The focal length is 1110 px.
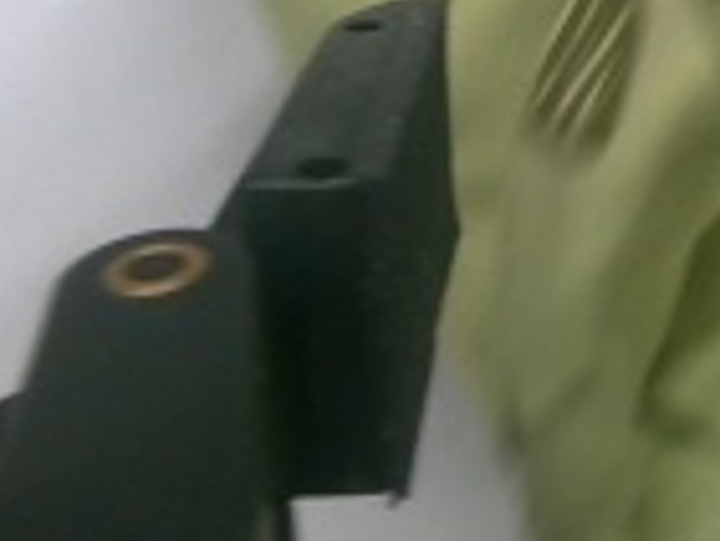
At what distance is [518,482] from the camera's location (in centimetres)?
17.4

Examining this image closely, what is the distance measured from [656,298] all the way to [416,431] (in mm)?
36

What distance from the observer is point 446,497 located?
0.574ft

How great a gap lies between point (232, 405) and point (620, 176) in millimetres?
58

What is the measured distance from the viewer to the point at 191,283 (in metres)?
0.081

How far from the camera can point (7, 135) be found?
19.2cm

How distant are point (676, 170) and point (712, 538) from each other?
0.048 metres

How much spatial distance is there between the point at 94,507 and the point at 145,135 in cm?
13.1

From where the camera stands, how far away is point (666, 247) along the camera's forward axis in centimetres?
11.6

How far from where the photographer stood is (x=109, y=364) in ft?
0.244

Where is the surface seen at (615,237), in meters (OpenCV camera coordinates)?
(0.027, -0.003, 0.114)

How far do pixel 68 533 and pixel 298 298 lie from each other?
0.027m

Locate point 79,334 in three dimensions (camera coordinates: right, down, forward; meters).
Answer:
(-0.017, 0.004, 0.077)

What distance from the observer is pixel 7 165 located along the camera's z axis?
0.191 metres

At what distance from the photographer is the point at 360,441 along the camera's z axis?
89 mm

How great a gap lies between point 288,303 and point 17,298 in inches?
4.41

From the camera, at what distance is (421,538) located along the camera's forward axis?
0.573 feet

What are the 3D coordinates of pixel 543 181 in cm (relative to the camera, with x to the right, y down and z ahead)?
(2.0, -1.0, 12.0)
